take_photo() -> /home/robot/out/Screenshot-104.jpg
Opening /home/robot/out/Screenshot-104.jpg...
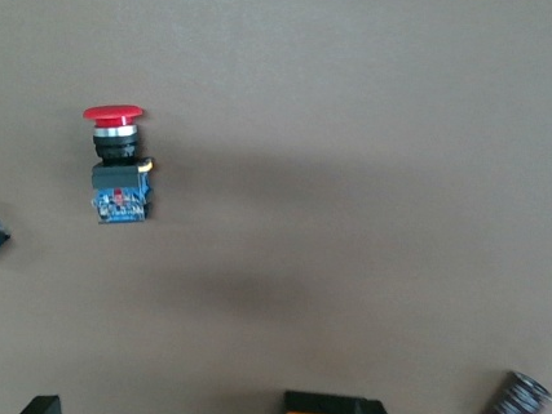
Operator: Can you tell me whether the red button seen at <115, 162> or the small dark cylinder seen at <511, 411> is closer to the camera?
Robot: The red button is the nearer one.
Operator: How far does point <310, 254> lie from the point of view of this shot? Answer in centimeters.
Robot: Approximately 38.2 cm.
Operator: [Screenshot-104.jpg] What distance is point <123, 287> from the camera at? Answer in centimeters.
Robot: It's about 38.0 cm away.
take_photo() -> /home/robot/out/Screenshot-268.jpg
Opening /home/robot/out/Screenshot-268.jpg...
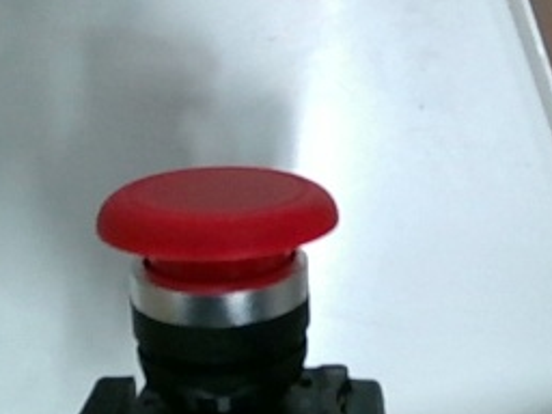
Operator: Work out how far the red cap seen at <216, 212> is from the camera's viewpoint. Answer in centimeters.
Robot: Depth: 13.5 cm.
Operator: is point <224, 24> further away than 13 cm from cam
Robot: yes
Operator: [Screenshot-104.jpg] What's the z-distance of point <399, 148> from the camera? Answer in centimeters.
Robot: It's about 36.8 cm away.
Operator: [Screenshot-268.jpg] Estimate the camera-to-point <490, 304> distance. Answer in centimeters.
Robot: Close to 25.1 cm.
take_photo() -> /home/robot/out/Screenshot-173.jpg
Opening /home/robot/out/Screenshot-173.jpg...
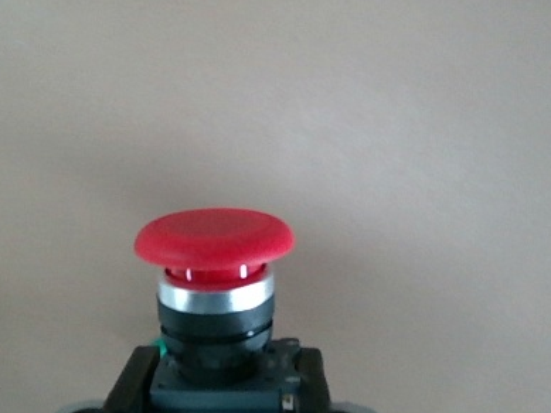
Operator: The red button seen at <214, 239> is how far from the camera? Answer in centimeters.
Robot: I'd say 13.3 cm.
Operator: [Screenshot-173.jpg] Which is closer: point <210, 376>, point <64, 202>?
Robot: Point <210, 376>, by the look of it.
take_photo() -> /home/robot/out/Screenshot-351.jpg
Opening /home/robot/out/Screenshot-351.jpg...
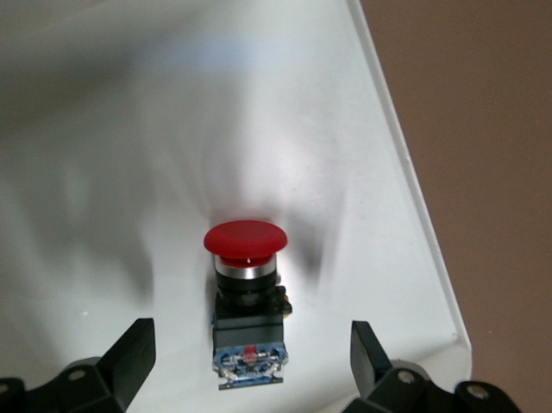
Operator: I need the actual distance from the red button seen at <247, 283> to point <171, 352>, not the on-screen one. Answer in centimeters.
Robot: Looks like 7.6 cm.
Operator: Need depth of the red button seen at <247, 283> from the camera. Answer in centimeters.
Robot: The depth is 16.8 cm.
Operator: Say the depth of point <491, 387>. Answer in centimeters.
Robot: 9.7 cm from the camera.
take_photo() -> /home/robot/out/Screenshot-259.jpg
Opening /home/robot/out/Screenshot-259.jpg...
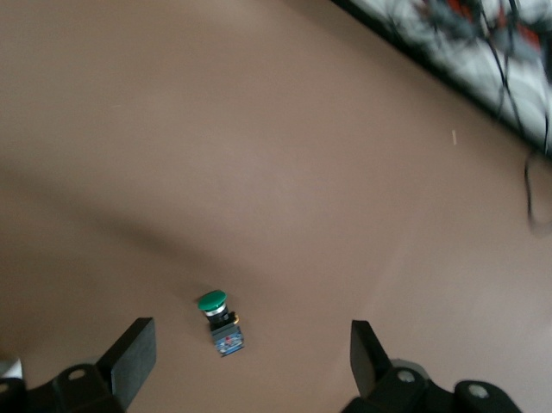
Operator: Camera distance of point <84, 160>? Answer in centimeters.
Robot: About 40.8 cm.
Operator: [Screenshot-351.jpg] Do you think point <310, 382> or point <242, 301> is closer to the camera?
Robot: I'd say point <242, 301>.
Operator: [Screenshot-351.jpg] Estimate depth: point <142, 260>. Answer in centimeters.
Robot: Somewhere near 18.6 cm.
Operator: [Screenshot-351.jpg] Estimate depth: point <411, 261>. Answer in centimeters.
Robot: Point <411, 261> sits about 21.4 cm away.
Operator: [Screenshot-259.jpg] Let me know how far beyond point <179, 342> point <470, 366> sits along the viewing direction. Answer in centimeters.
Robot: Approximately 11.4 cm.
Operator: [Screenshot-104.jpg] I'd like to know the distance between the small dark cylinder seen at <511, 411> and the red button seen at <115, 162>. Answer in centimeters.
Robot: Approximately 35.7 cm.
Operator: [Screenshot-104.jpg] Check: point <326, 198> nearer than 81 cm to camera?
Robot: yes
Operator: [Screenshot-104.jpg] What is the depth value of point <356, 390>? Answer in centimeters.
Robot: The depth is 41.2 cm.
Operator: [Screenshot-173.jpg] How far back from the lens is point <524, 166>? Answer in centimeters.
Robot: Its depth is about 41.5 cm.
